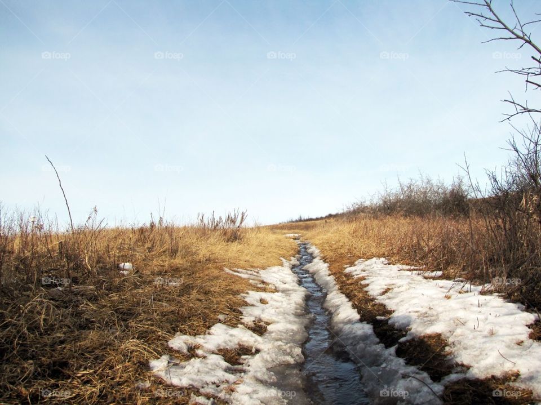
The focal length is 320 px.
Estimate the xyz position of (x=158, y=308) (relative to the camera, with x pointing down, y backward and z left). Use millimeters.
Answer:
(1576, -4797, 1655)

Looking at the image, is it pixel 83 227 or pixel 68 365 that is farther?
pixel 83 227

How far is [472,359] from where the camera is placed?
3654 millimetres

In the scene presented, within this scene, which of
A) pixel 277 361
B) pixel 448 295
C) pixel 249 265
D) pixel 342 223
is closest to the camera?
pixel 277 361

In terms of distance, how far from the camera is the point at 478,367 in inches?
137

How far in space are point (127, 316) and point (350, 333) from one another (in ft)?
11.7

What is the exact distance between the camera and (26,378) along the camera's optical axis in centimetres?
308

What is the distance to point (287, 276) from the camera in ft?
33.1

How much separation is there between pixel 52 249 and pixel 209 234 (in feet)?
22.2

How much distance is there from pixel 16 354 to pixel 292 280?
7245 mm

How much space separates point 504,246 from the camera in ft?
19.1

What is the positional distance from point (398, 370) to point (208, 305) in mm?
3051

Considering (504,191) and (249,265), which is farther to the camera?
(249,265)

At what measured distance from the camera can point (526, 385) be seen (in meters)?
3.05

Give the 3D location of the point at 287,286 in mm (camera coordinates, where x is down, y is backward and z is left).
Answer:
(2244, -8609, -441)

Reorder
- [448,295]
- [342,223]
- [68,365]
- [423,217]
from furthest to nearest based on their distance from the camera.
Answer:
[342,223] > [423,217] > [448,295] > [68,365]

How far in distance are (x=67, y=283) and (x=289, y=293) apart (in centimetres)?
491

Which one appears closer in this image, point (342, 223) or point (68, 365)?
point (68, 365)

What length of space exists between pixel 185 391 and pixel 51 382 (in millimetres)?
1242

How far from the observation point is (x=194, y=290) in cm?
583

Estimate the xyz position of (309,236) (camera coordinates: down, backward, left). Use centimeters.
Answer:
(264, -2528, -301)

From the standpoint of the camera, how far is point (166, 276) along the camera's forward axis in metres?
6.45

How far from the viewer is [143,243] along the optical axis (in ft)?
26.5
